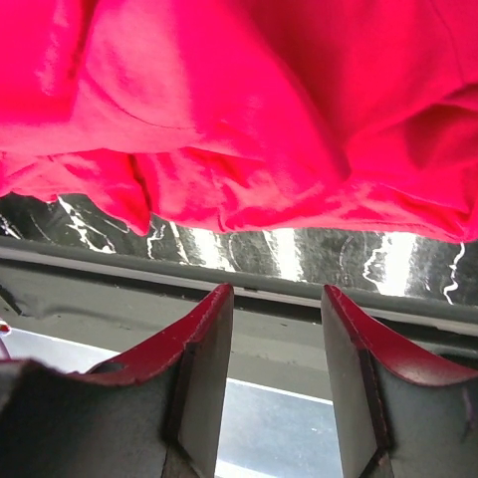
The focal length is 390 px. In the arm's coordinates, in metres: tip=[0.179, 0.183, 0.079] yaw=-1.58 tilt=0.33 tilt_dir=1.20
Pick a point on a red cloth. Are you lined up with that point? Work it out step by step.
Red cloth: at (59, 84)
Going straight down, the gripper lands at: (315, 198)
Offset right in the image ≈ -0.094 m
Offset up in the image ≈ 0.060 m
Image right, in the arm's axes = (cos(yaw), sin(yaw)) = (cos(-1.58), sin(-1.58)) = (-0.009, -1.000)
Image up, in the arm's axes = (-sin(yaw), cos(yaw)) = (1.000, -0.009)
Move = offset right * image right + offset up * image up = -0.094 * (-0.009, -1.000) + 0.060 * (1.000, -0.009) = (0.061, 0.093) m
Goal = tip + move = (0.179, 0.183) + (0.061, 0.093) = (0.240, 0.276) m
Distance to move = sqrt(0.061^2 + 0.093^2) = 0.111 m
Lined up (within 0.02 m)? 0.111 >= 0.02, so no
